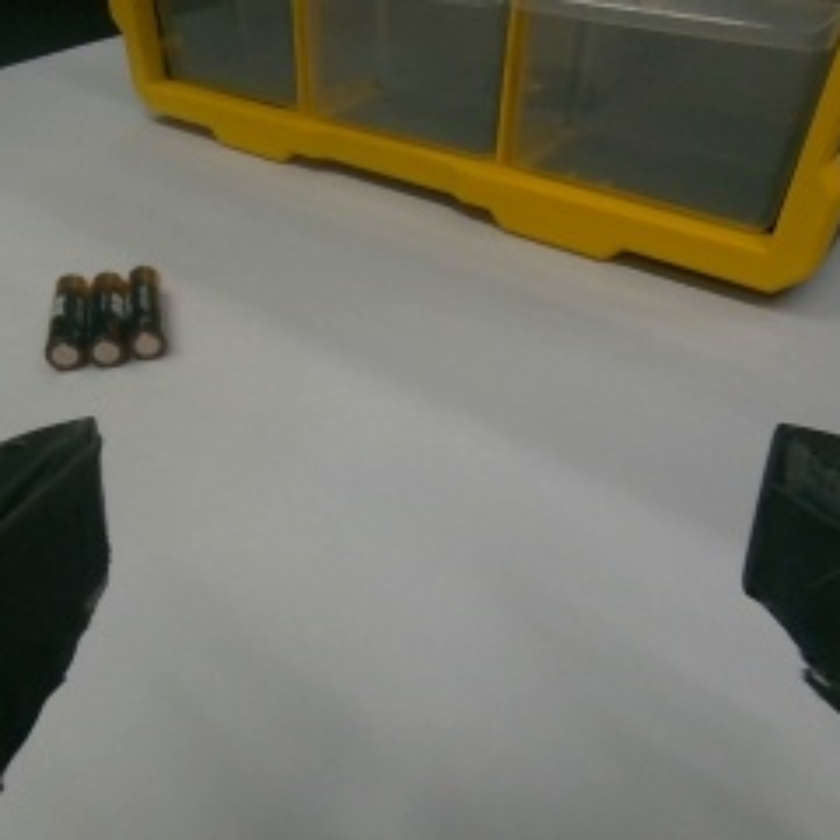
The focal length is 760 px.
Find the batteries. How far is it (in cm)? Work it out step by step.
Position in the image: (103, 316)
Edge pixels: (50, 324), (158, 313)
Span in pixels = sqrt((158 - 50)^2 + (324 - 313)^2) = 109 px
Real span ≈ 4.0 cm
Distance = focal length * real span / span in pixels = 760 * 4.0 / 109 = 27.9 cm
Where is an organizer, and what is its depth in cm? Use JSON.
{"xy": [589, 120], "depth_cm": 31.0}
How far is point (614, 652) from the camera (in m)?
0.188
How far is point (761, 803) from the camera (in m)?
0.160
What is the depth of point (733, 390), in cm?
26.5
